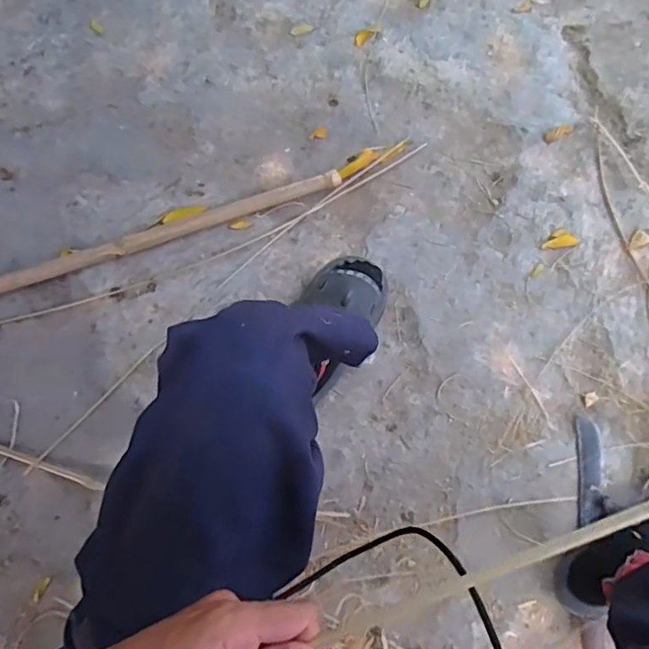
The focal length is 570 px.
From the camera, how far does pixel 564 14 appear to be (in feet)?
3.819

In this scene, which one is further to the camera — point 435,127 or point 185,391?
point 435,127

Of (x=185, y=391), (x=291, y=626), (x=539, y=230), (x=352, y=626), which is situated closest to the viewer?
(x=291, y=626)

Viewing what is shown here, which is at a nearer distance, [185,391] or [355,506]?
[185,391]

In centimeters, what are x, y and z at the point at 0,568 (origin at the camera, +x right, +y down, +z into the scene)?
(-50.5, 37.7, 88.1)

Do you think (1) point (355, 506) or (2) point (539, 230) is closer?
(1) point (355, 506)

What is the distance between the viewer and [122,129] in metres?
1.029

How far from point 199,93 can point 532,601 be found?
1.042m

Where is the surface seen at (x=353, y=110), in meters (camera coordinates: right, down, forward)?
(0.054, -0.414, 1.084)

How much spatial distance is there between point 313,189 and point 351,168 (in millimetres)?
85

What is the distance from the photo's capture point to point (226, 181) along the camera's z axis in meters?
1.038

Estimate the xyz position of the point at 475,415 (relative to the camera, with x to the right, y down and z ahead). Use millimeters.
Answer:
(246, 147, 949)

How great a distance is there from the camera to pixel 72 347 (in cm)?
94.4

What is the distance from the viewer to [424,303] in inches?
38.97

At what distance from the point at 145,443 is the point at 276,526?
12.1 centimetres

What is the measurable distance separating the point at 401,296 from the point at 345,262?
0.114 meters

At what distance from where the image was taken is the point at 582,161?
1071 millimetres

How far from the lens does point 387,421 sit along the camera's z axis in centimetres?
94.5

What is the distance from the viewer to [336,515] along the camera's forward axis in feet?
2.962

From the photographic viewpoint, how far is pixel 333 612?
843mm

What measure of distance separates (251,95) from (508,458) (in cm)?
79.9

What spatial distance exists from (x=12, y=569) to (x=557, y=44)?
137.2 cm

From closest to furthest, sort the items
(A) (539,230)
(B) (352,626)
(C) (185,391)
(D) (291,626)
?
(D) (291,626)
(C) (185,391)
(B) (352,626)
(A) (539,230)
